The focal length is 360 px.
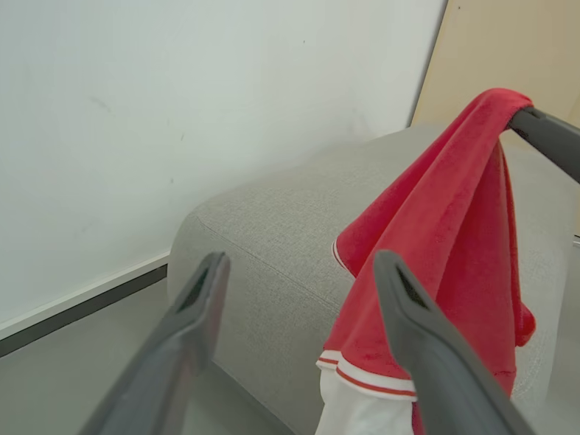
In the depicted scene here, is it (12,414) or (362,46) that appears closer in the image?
(12,414)

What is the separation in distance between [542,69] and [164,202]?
1.263 metres

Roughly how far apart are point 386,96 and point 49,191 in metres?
1.224

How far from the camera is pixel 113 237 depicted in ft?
2.420

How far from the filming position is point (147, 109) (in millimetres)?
689

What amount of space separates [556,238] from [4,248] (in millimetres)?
935

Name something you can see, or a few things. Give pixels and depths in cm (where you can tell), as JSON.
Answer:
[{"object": "beige panel", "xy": [557, 26], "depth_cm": 111.1}, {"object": "seat", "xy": [263, 247], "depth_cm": 50.3}, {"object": "hanging garment", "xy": [447, 247]}]

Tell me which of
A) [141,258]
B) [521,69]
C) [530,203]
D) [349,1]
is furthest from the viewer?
[521,69]

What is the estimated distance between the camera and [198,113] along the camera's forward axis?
78.3cm

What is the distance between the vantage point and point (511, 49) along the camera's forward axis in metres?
1.208

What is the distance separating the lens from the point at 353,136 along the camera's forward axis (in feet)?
4.465

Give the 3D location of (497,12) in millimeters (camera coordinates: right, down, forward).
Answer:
(698, -692, 1200)

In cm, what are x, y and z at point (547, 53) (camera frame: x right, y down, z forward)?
(84.0, -53.6, 115.3)

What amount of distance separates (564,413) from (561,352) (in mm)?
180

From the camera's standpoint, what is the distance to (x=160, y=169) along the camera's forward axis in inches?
30.10

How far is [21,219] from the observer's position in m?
0.587

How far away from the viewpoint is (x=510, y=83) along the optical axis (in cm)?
123.1

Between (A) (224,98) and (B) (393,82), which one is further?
(B) (393,82)
